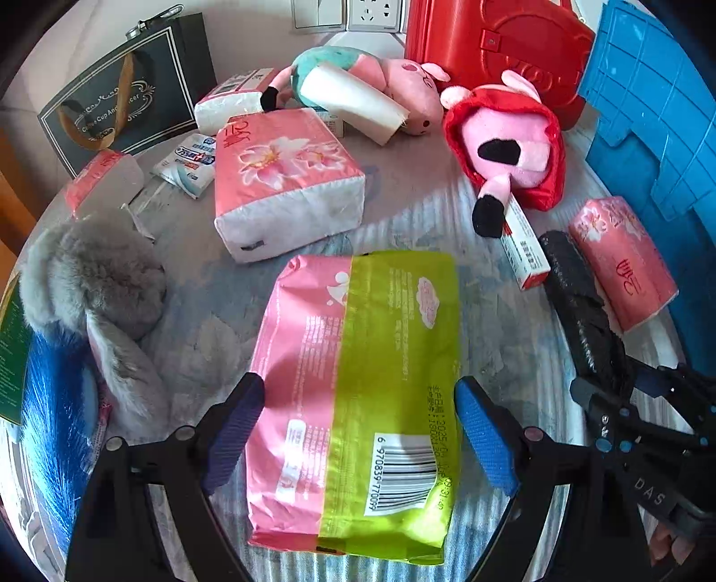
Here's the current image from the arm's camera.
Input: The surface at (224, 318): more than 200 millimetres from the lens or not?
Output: no
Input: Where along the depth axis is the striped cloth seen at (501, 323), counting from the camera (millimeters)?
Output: 155
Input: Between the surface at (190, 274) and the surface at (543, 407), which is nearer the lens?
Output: surface at (543, 407)
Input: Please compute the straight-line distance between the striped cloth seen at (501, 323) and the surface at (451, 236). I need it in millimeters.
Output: 70
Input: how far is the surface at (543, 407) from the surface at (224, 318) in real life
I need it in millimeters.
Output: 203
